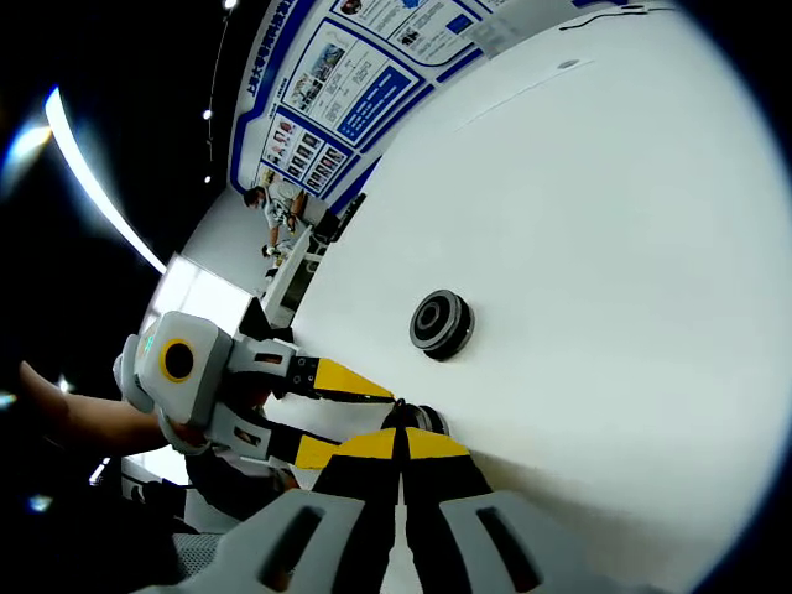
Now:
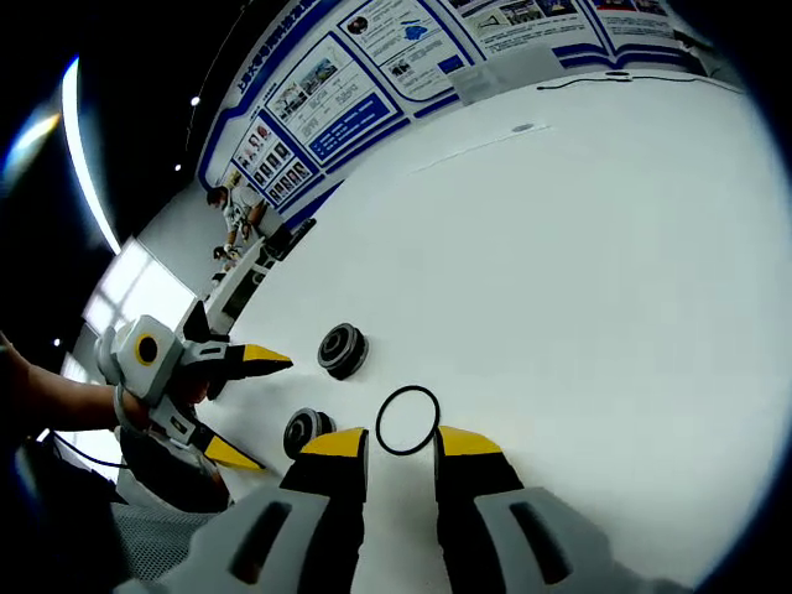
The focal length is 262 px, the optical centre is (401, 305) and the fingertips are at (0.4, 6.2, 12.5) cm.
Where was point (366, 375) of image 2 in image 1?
[475, 351]
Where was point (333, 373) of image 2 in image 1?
[434, 353]
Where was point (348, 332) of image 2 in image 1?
[448, 300]
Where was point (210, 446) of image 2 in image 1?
[301, 451]
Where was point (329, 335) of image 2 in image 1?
[423, 307]
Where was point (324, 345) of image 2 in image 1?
[418, 321]
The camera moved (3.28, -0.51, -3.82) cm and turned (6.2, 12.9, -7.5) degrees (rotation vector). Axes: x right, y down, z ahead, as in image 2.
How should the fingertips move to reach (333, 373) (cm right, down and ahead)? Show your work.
In image 1: (434, 353)
Lens distortion: too large to triangulate
Depth by eye: about 19.8 cm
Right of the camera: about -5.4 cm
Down from the camera: about 5.4 cm
Offset = (right, down, depth) - fingertips = (-5.4, 5.4, 19.8) - (0.4, 6.2, 12.5) = (-5.8, -0.8, 7.3) cm
Between the fingers? no
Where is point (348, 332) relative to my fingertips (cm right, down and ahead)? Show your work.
In image 1: (448, 300)
Lens distortion: small
Corrected for the turn = (448, 300) rotated by (-6.2, -12.9, 7.5) degrees = (387, 331)
Shift in x = 387 - 348 = 39 px
Pixels from centre = 387 - 401 = -14 px
Depth = (focal length * move right - pixels from centre * move ahead) / shift = (262 * 3.28 - (-14) * (-3.82)) / 39 = (859.36 - 53.48) / 39 = 805.88 / 39 = 20.7 cm
Right of the camera = (x - centre x) * depth / focal length = (348 - 401) * 20.7 / 262 = -4.2 cm
Down from the camera = (y - centre y) * depth / focal length = (332 - 305) * 20.7 / 262 = 2.1 cm
Offset = (right, down, depth) - fingertips = (-4.2, 2.1, 20.7) - (0.4, 6.2, 12.5) = (-4.6, -4.1, 8.2) cm
Between the fingers? no
